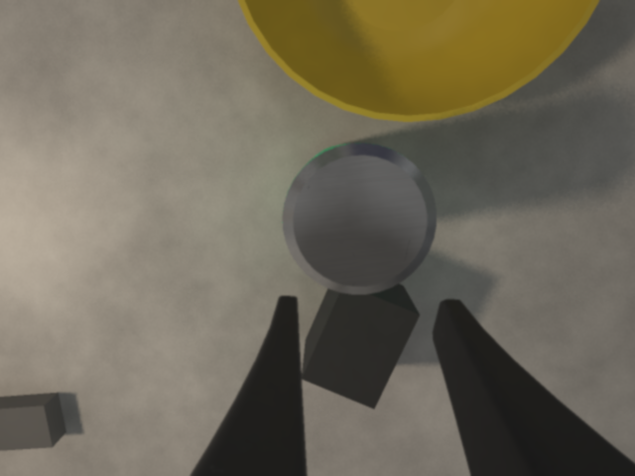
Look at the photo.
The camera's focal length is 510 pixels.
What is the Euclidean distance between the can near <359, 218> and the block near <358, 342>? Use millimeters. Roughly is fine. 109 millimetres
Distance of pixel <216, 144> relative to pixel <76, 297>? Use millimeters. Roughly is fine. 136 millimetres
I want the depth gap: how far behind the block near <358, 342> is pixel <174, 405>? Use millimeters. Roughly is fine. 68 millimetres
What's the distance from my viewpoint to pixel <370, 358>? Use millimeters. Roughly is fine. 266 millimetres
Is distance camera to pixel <69, 208> smaller than 200 millimetres? Write 1 for yes and 0 for no. 0
Along the viewing direction, how far away is the can near <359, 218>? Use millimeters. Roughly is fine. 174 millimetres
From the viewpoint of this shot, is pixel <216, 144> under 170 millimetres away? Write 1 for yes and 0 for no. 0
Please tell me the depth of pixel <76, 297> as seen from the camera. Use millimeters. Roughly is fine. 321 millimetres
